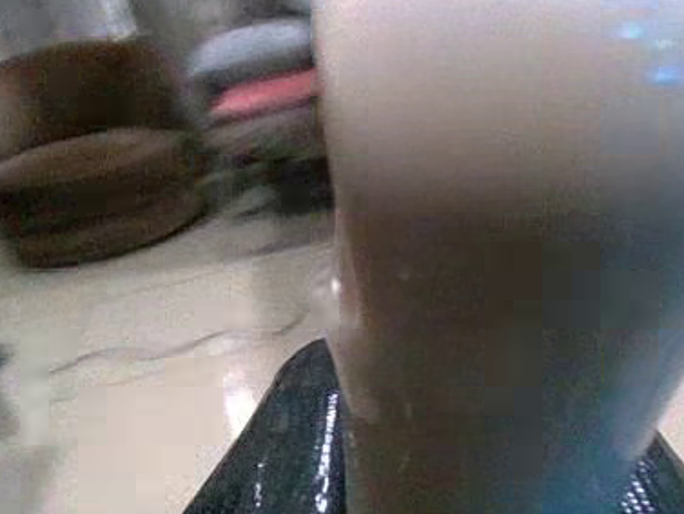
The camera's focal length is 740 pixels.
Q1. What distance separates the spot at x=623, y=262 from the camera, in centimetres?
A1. around 5.0 centimetres

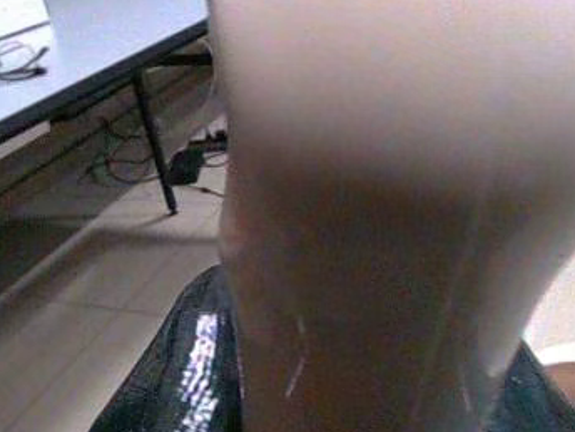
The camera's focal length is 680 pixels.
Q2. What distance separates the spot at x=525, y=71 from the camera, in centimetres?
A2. around 5.7 centimetres

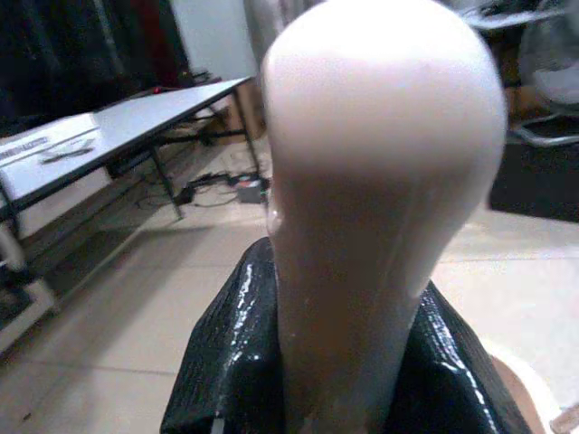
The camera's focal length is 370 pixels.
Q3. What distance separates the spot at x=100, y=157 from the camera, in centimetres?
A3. around 83.0 centimetres

